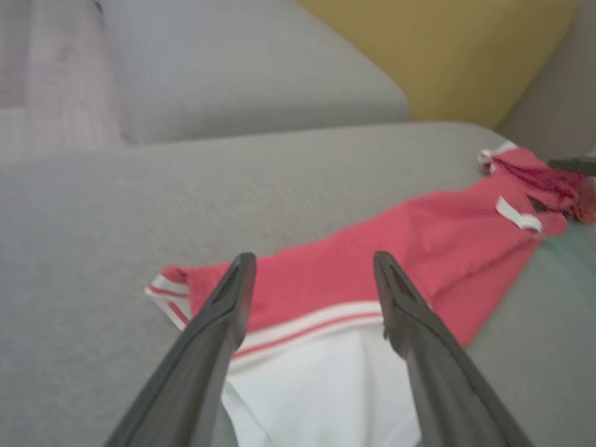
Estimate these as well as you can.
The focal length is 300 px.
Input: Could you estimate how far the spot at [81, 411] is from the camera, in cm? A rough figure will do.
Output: Around 15 cm.
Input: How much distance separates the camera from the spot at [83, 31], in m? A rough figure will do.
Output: Around 1.28 m.
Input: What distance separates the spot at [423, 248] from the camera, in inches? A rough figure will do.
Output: Around 11 in.
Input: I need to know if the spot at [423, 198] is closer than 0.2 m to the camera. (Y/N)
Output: N.
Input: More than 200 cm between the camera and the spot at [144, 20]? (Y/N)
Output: N.
